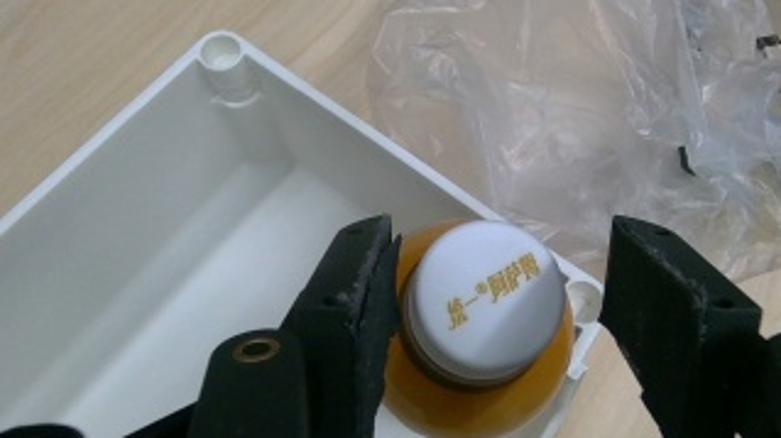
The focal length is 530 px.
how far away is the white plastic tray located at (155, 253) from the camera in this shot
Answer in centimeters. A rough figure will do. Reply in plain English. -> The white plastic tray located at (155, 253) has a depth from the camera of 25 cm.
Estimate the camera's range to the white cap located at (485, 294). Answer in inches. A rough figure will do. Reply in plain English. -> The white cap located at (485, 294) sits 4 in from the camera.
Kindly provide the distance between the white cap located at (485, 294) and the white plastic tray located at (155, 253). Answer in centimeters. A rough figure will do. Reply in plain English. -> Measured point to point, the white cap located at (485, 294) and the white plastic tray located at (155, 253) are 22 cm apart.
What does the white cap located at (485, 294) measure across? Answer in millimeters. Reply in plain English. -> The white cap located at (485, 294) is roughly 28 mm across.
